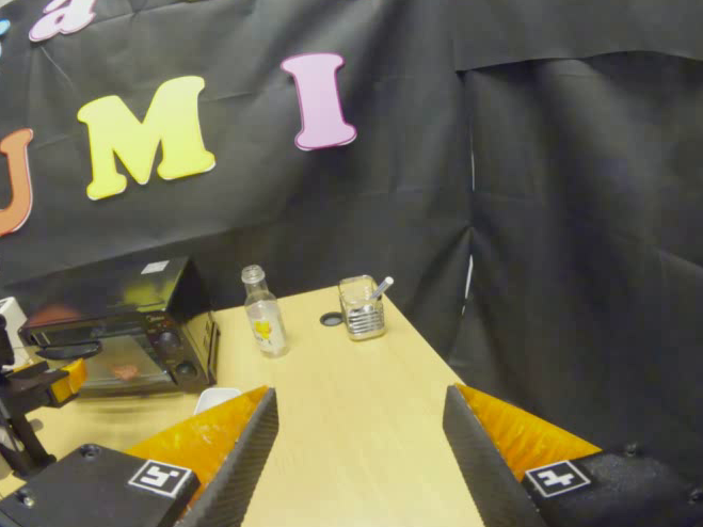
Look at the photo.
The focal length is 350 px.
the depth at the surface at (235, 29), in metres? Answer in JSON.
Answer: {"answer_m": 0.665}
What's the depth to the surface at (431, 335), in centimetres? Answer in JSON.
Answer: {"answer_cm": 113.4}
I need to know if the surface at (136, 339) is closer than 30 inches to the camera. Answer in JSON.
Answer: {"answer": true}
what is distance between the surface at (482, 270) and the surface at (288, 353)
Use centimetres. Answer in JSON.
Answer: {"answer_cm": 67.1}
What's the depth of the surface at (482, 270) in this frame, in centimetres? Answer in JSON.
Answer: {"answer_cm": 99.7}
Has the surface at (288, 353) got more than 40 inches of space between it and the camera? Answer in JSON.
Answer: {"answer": false}
